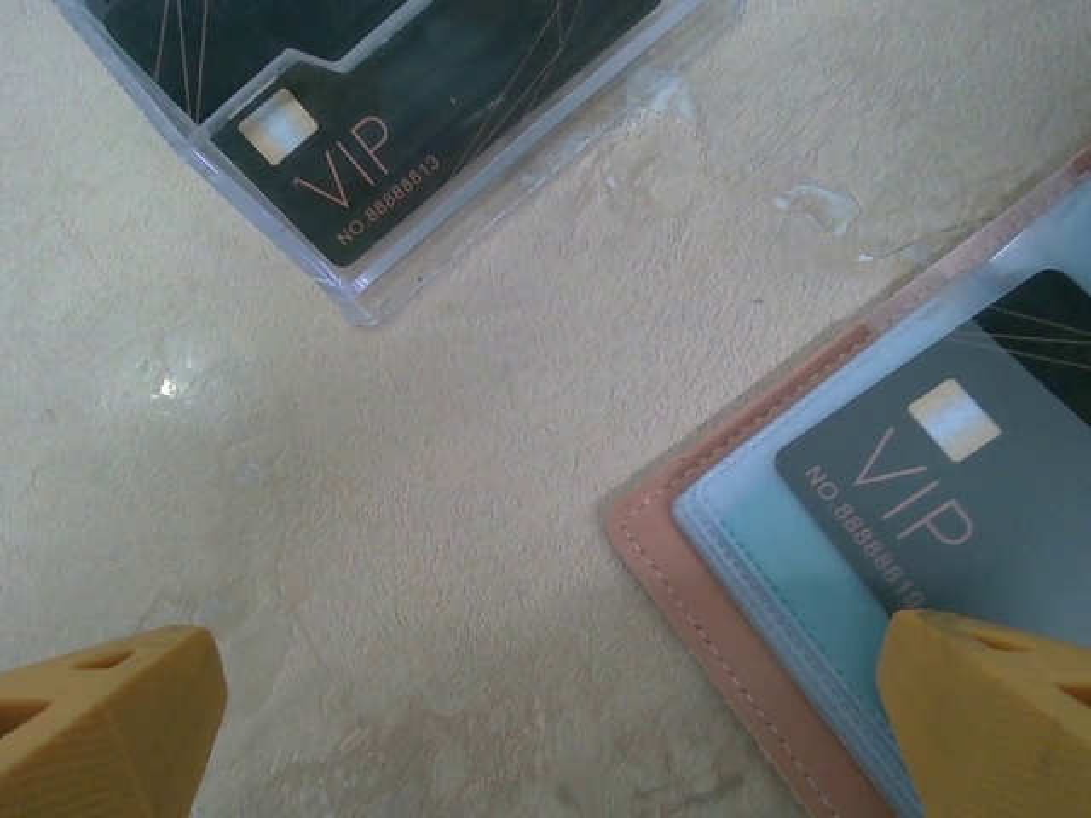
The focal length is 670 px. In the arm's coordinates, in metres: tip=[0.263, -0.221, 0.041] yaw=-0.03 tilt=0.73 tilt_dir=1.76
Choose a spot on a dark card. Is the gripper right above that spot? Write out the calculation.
Dark card: pixel (428, 103)
Where the gripper would land: (570, 632)
Offset right in the image ≈ -0.022 m
Offset up in the image ≈ 0.092 m
Image right, in the arm's axes = (cos(yaw), sin(yaw)) = (cos(-0.03), sin(-0.03)) = (1.000, -0.030)
Image up, in the arm's axes = (-sin(yaw), cos(yaw)) = (0.030, 1.000)
Move = offset right · image right + offset up · image up = -0.022 · (1.000, -0.030) + 0.092 · (0.030, 1.000) = (-0.019, 0.093) m
Target = tip + move = (0.263, -0.221) + (-0.019, 0.093) = (0.244, -0.128) m
Length of the move = √((-0.019)² + 0.093²) = 0.095 m
Lined up (within 0.02 m)? 0.095 ≥ 0.02, so no
